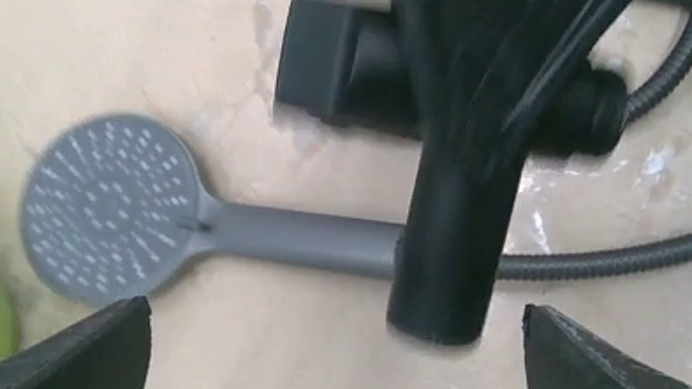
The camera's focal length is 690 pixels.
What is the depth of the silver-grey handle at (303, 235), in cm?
37.9
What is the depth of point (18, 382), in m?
0.096
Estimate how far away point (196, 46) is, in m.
0.459
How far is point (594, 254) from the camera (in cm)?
33.8
